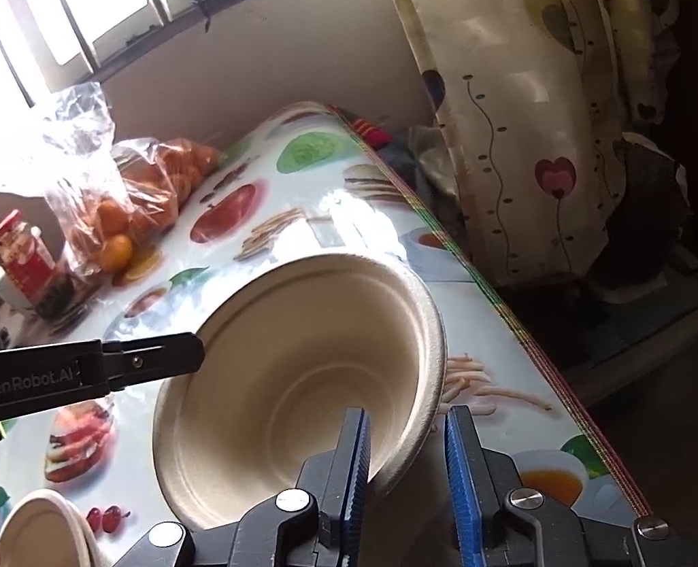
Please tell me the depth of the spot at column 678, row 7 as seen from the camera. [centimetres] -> 40.6 centimetres from the camera.
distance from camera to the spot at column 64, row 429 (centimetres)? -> 27.3 centimetres, roughly.
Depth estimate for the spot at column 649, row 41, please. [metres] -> 0.458 metres from the camera.
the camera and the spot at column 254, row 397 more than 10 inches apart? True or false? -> False
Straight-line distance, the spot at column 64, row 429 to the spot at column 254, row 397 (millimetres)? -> Roughly 218 millimetres in a straight line.
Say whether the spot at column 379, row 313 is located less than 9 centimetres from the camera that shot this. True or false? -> False
